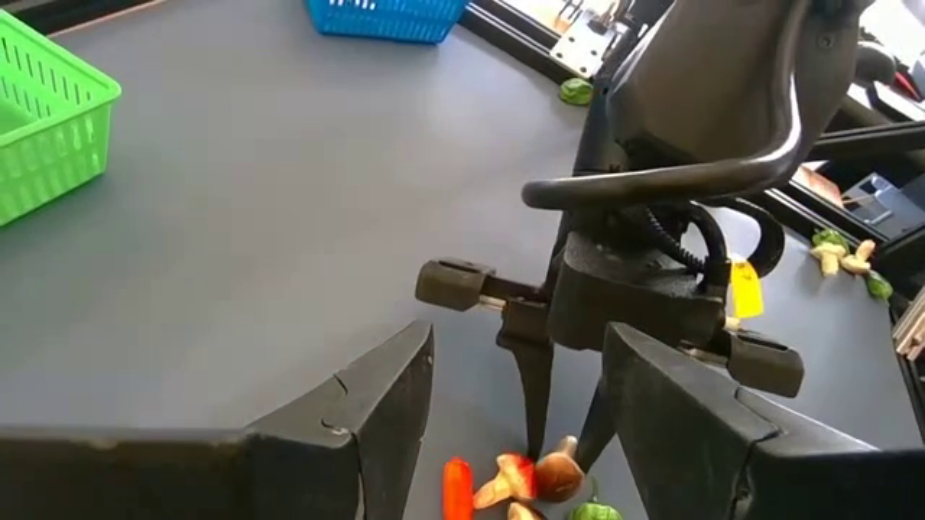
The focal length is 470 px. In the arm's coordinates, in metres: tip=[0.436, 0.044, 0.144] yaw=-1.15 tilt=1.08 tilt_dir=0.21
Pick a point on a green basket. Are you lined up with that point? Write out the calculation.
Green basket: pixel (59, 96)
Spot straight below the gripper: (373, 495)
Error right in the image: about -0.191 m
Error up in the image: about 0.161 m
Image right, in the arm's axes = (cos(yaw), sin(yaw)) = (cos(-1.15), sin(-1.15)) = (0.408, -0.913)
Image up, in the arm's axes = (-sin(yaw), cos(yaw)) = (0.913, 0.408)
Move = error right * image right + error up * image up = -0.191 * (0.408, -0.913) + 0.161 * (0.913, 0.408) = (0.069, 0.240) m
New position = tip + move = (0.436, 0.044) + (0.069, 0.240) = (0.505, 0.284) m
Distance to move = sqrt(0.069^2 + 0.240^2) = 0.250 m
Lined up (within 0.02 m)? 0.250 >= 0.02, so no
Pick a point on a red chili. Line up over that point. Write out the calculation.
Red chili: pixel (457, 471)
Spot straight below the gripper: (373, 495)
Error right in the image: about 0.038 m
Error up in the image: about 0.011 m
Image right, in the arm's axes = (cos(yaw), sin(yaw)) = (cos(-1.15), sin(-1.15)) = (0.408, -0.913)
Image up, in the arm's axes = (-sin(yaw), cos(yaw)) = (0.913, 0.408)
Move = error right * image right + error up * image up = 0.038 * (0.408, -0.913) + 0.011 * (0.913, 0.408) = (0.026, -0.030) m
New position = tip + move = (0.436, 0.044) + (0.026, -0.030) = (0.462, 0.014) m
Distance to move = sqrt(0.026^2 + (-0.030)^2) = 0.040 m
Lined up before moving (within 0.02 m)? 0.040 >= 0.02, so no
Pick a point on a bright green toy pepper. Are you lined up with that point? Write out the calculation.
Bright green toy pepper: pixel (575, 91)
Spot straight below the gripper: (373, 495)
Error right in the image: about 0.157 m
Error up in the image: about 0.394 m
Image right, in the arm's axes = (cos(yaw), sin(yaw)) = (cos(-1.15), sin(-1.15)) = (0.408, -0.913)
Image up, in the arm's axes = (-sin(yaw), cos(yaw)) = (0.913, 0.408)
Move = error right * image right + error up * image up = 0.157 * (0.408, -0.913) + 0.394 * (0.913, 0.408) = (0.424, 0.017) m
New position = tip + move = (0.436, 0.044) + (0.424, 0.017) = (0.860, 0.061) m
Distance to move = sqrt(0.424^2 + 0.017^2) = 0.424 m
Lined up (within 0.02 m)? 0.424 >= 0.02, so no
